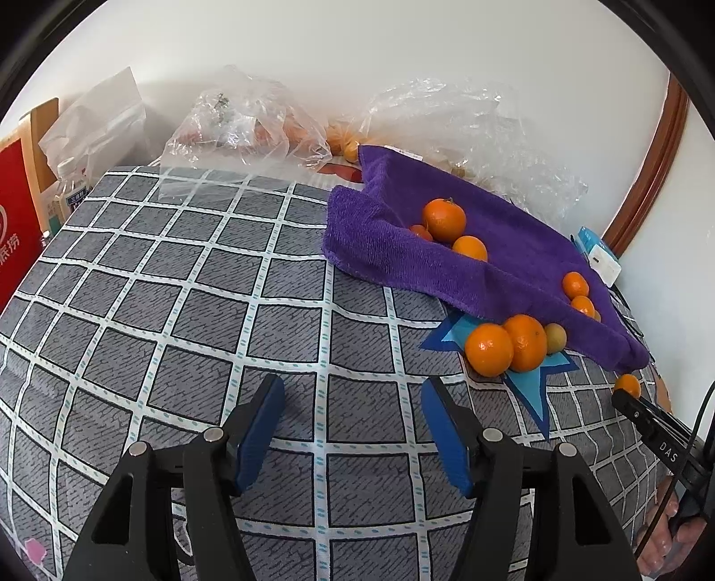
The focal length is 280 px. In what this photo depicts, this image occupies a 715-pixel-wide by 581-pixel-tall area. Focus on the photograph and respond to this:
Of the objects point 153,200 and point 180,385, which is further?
point 153,200

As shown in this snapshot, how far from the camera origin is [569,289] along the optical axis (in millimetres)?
257

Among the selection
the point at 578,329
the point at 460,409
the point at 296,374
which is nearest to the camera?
the point at 460,409

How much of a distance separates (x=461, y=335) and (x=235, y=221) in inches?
7.14

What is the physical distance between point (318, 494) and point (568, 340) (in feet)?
0.797

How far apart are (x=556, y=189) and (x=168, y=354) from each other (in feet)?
1.844

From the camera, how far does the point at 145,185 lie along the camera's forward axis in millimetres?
179

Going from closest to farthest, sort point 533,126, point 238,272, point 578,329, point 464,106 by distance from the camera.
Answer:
1. point 238,272
2. point 578,329
3. point 464,106
4. point 533,126

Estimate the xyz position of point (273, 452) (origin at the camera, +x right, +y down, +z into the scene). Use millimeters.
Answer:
(-33, 58, 98)

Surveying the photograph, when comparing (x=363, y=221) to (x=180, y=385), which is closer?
(x=180, y=385)

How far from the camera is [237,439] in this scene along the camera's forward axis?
7.0cm

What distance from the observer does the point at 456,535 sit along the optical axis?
8.6 centimetres

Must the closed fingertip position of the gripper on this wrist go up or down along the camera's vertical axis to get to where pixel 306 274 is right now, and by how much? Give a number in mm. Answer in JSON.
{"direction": "up", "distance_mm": 57}

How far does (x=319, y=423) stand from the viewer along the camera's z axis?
11.2 centimetres

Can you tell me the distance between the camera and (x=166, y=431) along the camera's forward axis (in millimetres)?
88

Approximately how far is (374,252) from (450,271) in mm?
49

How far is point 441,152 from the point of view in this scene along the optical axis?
36.2 centimetres

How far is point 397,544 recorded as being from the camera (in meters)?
0.080

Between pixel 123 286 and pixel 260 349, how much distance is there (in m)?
0.100

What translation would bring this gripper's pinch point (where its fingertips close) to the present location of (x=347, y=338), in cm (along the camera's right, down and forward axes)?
(-0.3, -2.0, 1.6)

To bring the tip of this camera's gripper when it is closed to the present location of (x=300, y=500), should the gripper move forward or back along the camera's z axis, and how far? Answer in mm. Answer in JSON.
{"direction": "back", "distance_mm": 43}

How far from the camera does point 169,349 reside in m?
0.112

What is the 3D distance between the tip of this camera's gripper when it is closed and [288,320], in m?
0.047

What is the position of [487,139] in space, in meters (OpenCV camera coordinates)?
(0.222, -0.282, 0.350)

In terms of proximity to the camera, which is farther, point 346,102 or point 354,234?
point 346,102

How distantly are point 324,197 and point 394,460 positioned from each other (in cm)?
21.4

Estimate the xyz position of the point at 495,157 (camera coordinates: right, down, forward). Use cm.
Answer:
(23.4, -25.3, 35.9)
